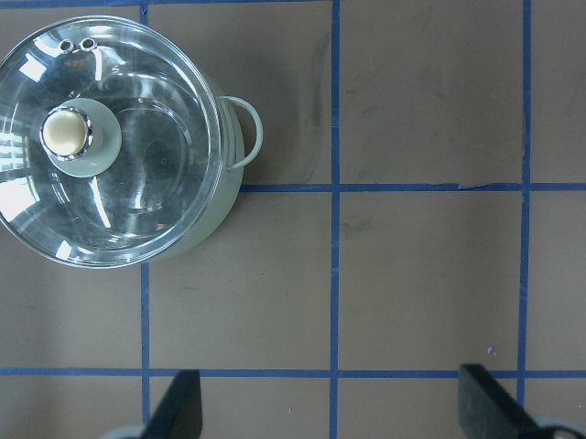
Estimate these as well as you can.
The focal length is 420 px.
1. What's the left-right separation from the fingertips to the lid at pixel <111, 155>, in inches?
Looks like 6.8 inches left.
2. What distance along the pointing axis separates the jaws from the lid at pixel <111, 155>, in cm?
Approx. 21.9 centimeters.
